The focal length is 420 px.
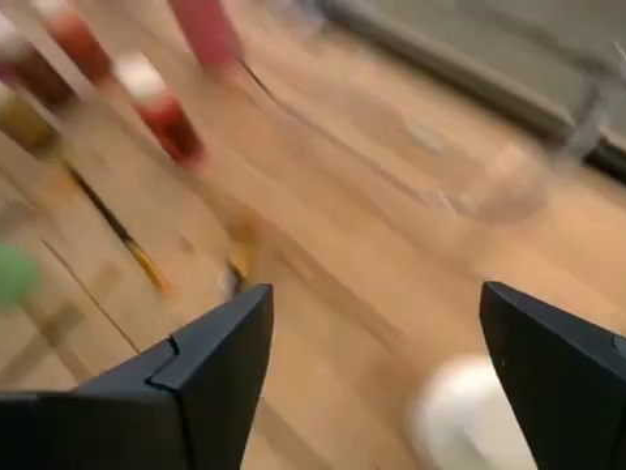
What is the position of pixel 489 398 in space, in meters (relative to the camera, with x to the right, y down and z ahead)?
(0.121, 0.112, 0.281)

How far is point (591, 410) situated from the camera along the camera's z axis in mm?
66

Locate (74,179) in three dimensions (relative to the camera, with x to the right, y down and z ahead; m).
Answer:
(-0.224, -0.053, 0.419)

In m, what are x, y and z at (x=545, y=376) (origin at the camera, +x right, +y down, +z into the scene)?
(0.045, 0.028, 0.079)

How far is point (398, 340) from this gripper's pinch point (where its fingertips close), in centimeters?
21.3

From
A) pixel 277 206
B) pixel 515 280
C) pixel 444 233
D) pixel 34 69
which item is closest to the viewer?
pixel 515 280

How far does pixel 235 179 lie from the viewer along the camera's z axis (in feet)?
1.286

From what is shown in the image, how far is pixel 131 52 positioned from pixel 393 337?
421mm

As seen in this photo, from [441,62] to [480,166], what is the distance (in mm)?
117

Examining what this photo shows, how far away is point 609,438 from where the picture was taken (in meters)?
0.063

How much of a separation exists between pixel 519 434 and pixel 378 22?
0.393m

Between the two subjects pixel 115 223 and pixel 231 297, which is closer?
pixel 231 297

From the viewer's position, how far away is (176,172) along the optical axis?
0.405 metres

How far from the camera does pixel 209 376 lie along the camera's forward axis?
68 millimetres

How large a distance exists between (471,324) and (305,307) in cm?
12.5

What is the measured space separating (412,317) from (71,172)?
34.6 centimetres

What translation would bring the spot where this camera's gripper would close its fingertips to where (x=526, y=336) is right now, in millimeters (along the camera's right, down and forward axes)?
(25, 4, -22)

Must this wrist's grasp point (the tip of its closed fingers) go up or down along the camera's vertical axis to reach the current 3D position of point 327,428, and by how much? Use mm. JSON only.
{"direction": "down", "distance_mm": 115}

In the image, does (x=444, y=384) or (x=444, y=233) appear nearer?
(x=444, y=384)

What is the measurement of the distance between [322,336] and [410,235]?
0.349 feet

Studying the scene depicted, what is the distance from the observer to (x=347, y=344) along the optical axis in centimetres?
31.3

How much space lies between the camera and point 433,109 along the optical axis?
0.392 meters

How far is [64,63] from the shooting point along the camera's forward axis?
0.494 m

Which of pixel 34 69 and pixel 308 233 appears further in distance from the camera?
pixel 34 69

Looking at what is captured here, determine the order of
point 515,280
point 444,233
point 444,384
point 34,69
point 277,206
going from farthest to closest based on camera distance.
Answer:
point 34,69
point 277,206
point 444,233
point 515,280
point 444,384

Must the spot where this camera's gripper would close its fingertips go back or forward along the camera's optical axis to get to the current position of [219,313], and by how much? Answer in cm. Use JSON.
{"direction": "back", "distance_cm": 2.1}

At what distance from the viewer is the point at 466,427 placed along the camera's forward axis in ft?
0.906
